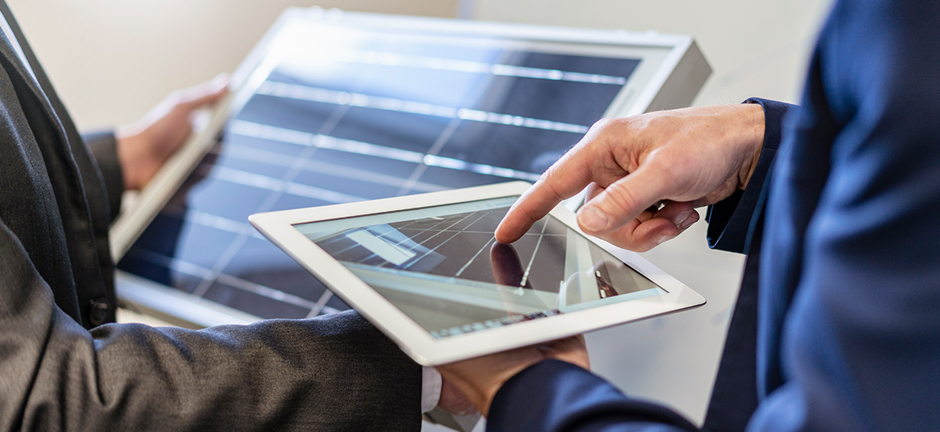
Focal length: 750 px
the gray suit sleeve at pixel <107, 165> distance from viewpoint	34in
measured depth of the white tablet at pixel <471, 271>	17in
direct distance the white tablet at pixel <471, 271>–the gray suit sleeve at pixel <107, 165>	24in
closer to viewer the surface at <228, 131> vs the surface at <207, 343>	The surface at <207, 343>
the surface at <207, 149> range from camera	32in
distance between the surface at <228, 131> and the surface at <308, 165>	5in
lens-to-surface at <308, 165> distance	30in
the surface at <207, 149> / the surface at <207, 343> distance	16in
